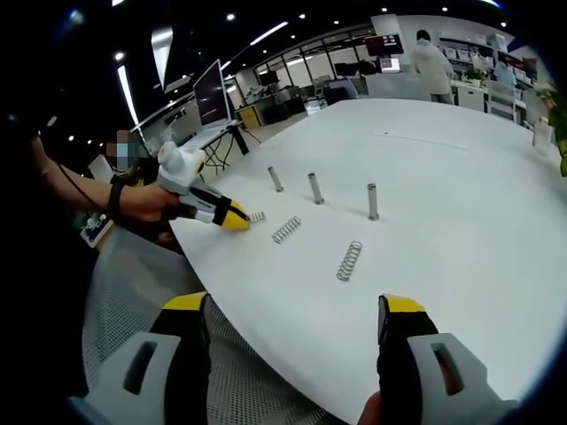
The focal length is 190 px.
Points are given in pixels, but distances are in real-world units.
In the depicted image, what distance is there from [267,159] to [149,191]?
39.9 centimetres

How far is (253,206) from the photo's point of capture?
1.312 ft

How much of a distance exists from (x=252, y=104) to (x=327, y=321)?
5491 millimetres

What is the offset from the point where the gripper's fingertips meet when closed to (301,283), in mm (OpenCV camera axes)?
(9, 24, 102)

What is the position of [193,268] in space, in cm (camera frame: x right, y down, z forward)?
(-18.7, 10.1, 31.6)

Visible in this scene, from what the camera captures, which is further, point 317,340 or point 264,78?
point 264,78

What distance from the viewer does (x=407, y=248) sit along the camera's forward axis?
208 mm

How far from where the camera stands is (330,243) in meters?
0.261

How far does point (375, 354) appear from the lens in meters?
0.133

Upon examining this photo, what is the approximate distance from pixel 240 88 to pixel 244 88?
5.79 inches

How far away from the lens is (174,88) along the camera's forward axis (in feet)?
12.282

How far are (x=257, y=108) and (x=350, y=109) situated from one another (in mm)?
4501

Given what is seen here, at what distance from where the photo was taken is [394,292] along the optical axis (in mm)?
175

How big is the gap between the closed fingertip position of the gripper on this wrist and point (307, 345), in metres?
0.087

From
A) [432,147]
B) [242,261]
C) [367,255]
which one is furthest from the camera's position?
[432,147]

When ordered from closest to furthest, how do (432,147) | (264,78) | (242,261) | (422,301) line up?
(422,301), (242,261), (432,147), (264,78)

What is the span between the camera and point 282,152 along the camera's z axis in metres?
0.591

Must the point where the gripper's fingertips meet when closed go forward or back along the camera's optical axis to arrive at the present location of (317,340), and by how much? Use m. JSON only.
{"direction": "forward", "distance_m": 0.041}

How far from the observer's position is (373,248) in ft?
0.749

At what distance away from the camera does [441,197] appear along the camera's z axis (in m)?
0.238

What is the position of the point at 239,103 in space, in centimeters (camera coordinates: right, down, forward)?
(-165.6, -365.2, 508.6)

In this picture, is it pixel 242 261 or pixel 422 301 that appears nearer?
pixel 422 301

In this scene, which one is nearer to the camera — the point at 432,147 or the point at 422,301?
the point at 422,301

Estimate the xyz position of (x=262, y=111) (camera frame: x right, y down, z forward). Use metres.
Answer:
(-0.775, -2.878, 4.507)

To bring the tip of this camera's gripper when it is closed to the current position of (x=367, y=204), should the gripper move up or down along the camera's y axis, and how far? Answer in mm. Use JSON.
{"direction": "up", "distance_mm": 81}

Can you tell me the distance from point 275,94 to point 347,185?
17.684 ft

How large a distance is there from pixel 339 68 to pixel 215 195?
5579 mm
